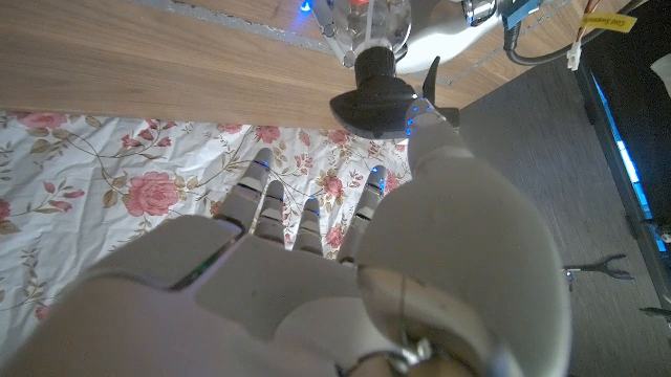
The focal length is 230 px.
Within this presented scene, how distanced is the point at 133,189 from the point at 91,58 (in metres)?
0.200

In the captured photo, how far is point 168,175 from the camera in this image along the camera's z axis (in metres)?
0.462

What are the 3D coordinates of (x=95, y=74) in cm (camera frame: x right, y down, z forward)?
(-35.3, -16.3, 33.9)

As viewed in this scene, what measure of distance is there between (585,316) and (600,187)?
0.758 metres

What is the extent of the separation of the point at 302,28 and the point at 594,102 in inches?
72.49

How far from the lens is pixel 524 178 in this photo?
1635 millimetres

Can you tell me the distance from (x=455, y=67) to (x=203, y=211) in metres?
0.638

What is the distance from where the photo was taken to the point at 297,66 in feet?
1.391

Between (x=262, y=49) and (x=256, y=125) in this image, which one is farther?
(x=256, y=125)

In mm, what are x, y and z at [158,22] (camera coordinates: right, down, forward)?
(-226, -201, 292)

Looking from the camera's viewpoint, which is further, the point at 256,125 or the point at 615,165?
the point at 615,165

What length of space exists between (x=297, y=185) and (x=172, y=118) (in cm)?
28.6

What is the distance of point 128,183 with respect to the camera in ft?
1.396

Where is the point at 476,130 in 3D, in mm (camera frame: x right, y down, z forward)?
(1072, -482, 1835)

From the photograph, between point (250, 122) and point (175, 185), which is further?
point (250, 122)

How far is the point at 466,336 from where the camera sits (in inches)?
1.85

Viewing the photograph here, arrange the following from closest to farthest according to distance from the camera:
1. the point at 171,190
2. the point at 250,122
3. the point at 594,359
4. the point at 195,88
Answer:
the point at 195,88 < the point at 171,190 < the point at 250,122 < the point at 594,359

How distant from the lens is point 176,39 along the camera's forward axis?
318 mm

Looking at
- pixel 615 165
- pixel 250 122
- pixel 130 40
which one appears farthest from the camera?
pixel 615 165

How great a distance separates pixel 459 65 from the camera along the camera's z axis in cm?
55.1

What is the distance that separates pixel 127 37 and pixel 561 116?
80.16 inches

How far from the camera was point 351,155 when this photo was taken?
2.309 ft

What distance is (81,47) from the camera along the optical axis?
0.298 meters
